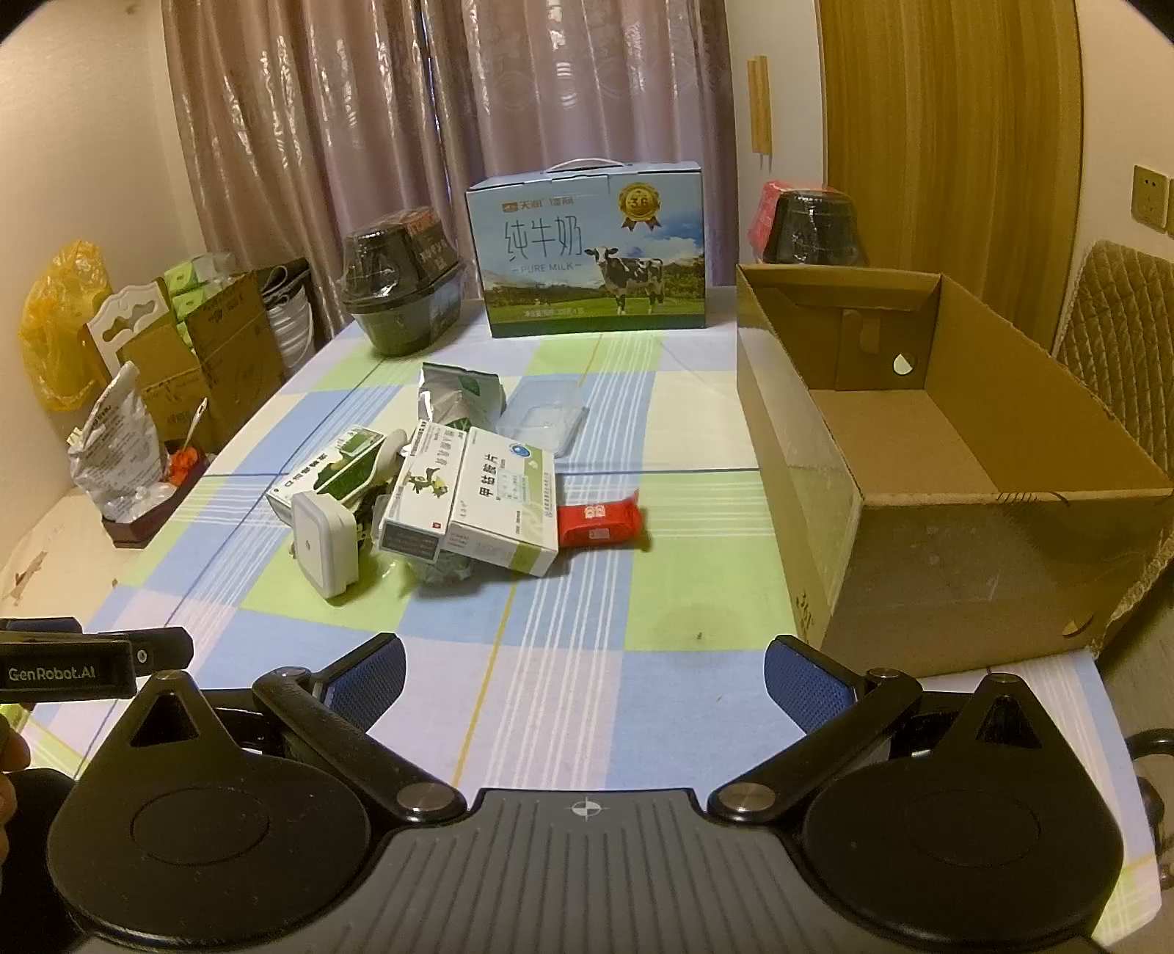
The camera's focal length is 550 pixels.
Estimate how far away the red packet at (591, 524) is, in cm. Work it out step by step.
Actual span ≈ 5.7 cm
Edge pixels: (558, 530), (642, 515)
Apparent span = √((642 − 558)² + (530 − 515)²) = 85 px
Depth = focal length × actual span ÷ apparent span = 550 × 5.7 ÷ 85 = 36.9 cm
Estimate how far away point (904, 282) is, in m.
0.415
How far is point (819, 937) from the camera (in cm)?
3.5
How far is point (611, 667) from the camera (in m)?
0.299
